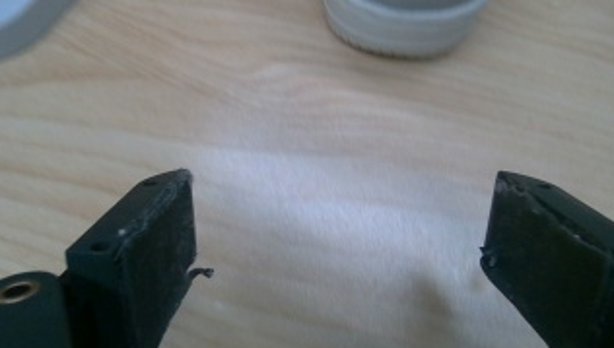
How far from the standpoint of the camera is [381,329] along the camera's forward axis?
0.374 feet

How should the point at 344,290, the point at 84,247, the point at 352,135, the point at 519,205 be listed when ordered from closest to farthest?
1. the point at 84,247
2. the point at 519,205
3. the point at 344,290
4. the point at 352,135

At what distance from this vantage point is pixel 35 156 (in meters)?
0.14

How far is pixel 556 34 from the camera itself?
0.16 metres

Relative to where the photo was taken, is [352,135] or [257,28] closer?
[352,135]

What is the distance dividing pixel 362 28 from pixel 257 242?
0.08 m

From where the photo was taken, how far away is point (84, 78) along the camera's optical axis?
150mm

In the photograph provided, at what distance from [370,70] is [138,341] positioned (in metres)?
0.12

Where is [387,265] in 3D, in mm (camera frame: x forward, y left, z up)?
(122, -23, -26)

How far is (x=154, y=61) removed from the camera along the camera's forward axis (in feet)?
0.51

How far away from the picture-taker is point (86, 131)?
0.460 ft

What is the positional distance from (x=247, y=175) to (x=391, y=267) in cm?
5.2

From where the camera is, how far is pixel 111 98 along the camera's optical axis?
14.7cm

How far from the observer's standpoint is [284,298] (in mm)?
117

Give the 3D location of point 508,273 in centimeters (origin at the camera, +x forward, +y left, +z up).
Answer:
(8.9, -4.3, -2.1)

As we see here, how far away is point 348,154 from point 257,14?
0.230ft

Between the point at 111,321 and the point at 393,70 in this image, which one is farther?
the point at 393,70

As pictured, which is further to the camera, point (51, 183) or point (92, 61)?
point (92, 61)

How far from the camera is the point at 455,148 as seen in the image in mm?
140

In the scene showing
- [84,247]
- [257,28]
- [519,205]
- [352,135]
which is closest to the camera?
[84,247]

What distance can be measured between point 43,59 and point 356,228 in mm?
128

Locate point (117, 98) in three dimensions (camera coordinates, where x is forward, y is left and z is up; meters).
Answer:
(0.147, 0.066, 0.026)

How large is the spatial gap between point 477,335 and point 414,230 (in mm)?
33
